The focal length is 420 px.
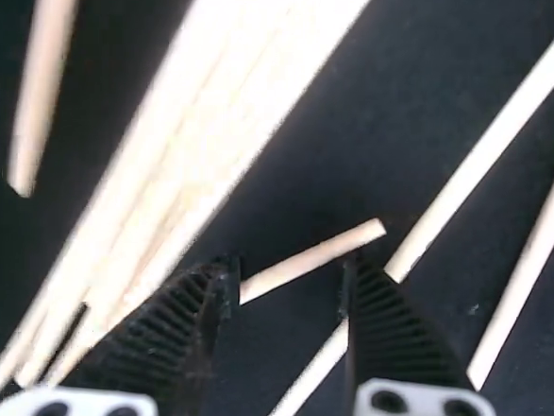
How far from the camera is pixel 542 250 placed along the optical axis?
118 mm

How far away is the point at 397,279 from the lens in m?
0.126

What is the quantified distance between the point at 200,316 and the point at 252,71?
0.190 ft

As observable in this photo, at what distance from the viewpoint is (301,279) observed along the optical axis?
128 millimetres

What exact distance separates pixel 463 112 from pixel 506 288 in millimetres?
60

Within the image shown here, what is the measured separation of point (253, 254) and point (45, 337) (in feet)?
0.256

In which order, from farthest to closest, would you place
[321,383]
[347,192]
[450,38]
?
1. [321,383]
2. [347,192]
3. [450,38]

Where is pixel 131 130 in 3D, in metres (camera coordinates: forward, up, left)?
(0.105, 0.019, 0.035)

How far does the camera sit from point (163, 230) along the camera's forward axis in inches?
4.72

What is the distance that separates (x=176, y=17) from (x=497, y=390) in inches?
6.17

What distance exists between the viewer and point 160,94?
0.328 ft

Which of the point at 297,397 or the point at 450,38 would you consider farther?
the point at 297,397

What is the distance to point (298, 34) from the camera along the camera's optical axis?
0.305 feet

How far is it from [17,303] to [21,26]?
84mm

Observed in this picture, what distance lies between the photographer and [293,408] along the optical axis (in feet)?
0.530

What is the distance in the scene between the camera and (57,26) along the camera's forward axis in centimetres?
9.4

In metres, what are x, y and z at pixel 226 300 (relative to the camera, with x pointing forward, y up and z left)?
(0.122, -0.026, 0.014)

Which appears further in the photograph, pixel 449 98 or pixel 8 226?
pixel 8 226

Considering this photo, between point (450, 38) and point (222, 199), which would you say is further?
point (222, 199)

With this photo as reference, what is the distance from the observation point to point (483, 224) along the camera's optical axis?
0.115m

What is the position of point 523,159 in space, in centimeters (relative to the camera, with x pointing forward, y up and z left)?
(10.6, 1.2, -6.2)

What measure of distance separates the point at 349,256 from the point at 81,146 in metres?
0.077

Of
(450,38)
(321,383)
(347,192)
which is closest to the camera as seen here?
(450,38)
